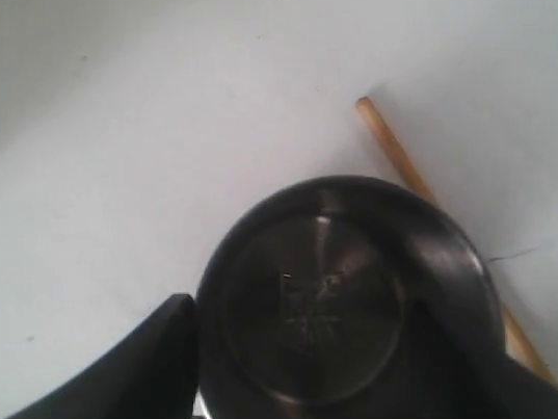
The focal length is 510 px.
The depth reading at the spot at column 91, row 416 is 7.3cm.
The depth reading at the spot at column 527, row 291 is 22.3cm.
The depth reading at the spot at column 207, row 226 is 21.8cm.
